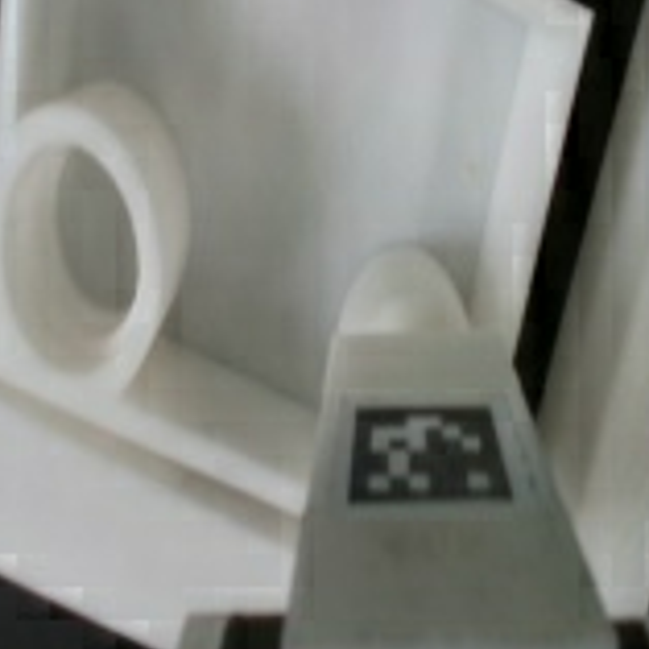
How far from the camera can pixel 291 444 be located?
0.463 feet

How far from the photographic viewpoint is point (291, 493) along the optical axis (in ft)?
0.439

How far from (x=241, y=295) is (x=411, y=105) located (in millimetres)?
46

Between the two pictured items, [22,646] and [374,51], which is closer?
[374,51]

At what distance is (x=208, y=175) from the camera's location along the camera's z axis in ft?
0.491

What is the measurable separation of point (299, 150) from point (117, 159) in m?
0.042

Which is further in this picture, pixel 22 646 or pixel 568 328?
pixel 22 646

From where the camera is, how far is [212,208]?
151mm

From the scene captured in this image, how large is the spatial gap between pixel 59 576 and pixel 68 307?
0.031 meters

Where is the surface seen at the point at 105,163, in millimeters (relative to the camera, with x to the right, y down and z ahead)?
(-39, -16, 122)

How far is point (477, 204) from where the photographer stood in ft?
0.491

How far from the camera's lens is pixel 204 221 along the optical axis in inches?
5.95

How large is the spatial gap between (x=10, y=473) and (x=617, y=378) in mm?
120

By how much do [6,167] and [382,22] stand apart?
76mm

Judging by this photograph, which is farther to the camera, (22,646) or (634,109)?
(22,646)

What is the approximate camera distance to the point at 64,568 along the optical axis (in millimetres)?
136

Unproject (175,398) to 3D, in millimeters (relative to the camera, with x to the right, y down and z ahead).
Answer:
(-31, 9, 139)

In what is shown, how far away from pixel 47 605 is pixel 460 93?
0.123 m

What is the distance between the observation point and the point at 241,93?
5.79 inches

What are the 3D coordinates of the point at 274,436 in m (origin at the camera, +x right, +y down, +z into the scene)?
(-0.011, 0.013, 0.141)

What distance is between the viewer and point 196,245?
0.152m
